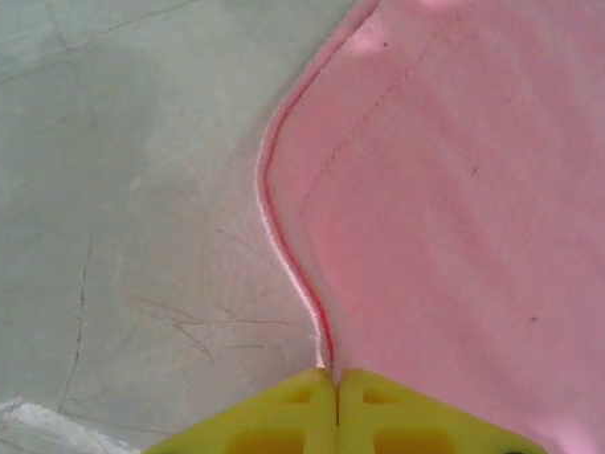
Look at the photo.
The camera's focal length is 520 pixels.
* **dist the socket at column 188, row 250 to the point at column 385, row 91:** Socket not found
* **pixel of the pink hem:** column 302, row 268
* **measured depth of the point at column 74, row 408:** 119 mm
